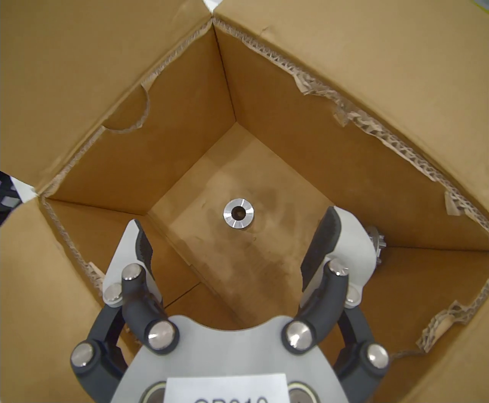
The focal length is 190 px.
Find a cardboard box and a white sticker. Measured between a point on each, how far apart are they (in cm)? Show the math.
Cardboard box: pixel (157, 112), depth ≈ 18.7 cm
White sticker: pixel (253, 388), depth ≈ 4.8 cm
Difference in the image plane ≈ 16.9 cm
Depth difference = 18.7 - 4.8 = 13.9 cm
Total distance = sqrt(difference in the image plane^2 + depth difference^2) = sqrt(16.9^2 + 13.9^2) = 21.9 cm
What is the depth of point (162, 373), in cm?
5.2
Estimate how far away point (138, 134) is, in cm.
18.9
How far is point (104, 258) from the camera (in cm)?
16.4
